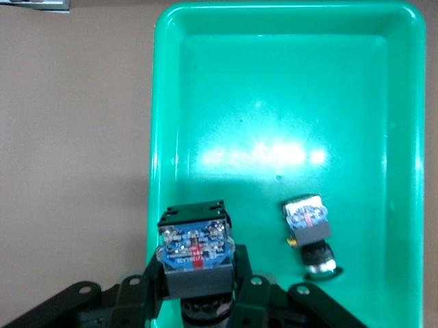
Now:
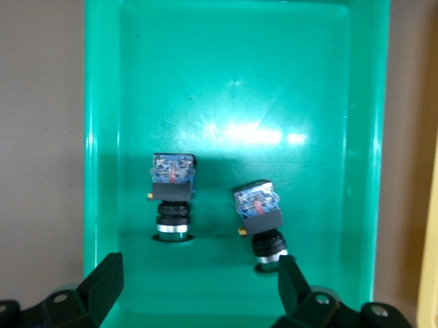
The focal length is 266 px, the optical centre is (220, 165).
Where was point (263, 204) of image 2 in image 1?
[312, 217]
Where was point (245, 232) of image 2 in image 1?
[295, 243]
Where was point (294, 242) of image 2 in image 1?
[340, 252]
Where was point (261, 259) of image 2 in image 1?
[309, 268]
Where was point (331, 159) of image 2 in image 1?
[373, 175]
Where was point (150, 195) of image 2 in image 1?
hidden
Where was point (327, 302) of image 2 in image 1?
on the gripper
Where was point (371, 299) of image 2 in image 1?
[421, 312]
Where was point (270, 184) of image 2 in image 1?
[318, 198]
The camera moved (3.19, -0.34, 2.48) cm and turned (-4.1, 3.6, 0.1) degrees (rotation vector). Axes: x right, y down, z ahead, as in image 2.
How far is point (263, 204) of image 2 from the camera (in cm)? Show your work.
In image 1: (312, 217)
Lens distortion: small
Corrected for the turn = (312, 217) rotated by (4.1, -3.6, -0.1) degrees = (293, 197)
Parallax in x = 293 - 263 = 30 px
Pixels from centre = 293 - 220 = 73 px
Depth = (focal length * move right - pixels from centre * move ahead) / parallax = (266 * 3.19 - 73 * 2.48) / 30 = (848.54 - 181.04) / 30 = 667.5 / 30 = 22.2 cm
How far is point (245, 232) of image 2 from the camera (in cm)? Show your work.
In image 1: (295, 243)
Lens distortion: small
Corrected for the turn = (295, 243) rotated by (4.1, -3.6, -0.1) degrees = (276, 222)
Parallax in x = 276 - 245 = 31 px
Pixels from centre = 276 - 220 = 56 px
Depth = (focal length * move right - pixels from centre * move ahead) / parallax = (266 * 3.19 - 56 * 2.48) / 31 = (848.54 - 138.88) / 31 = 709.66 / 31 = 22.9 cm
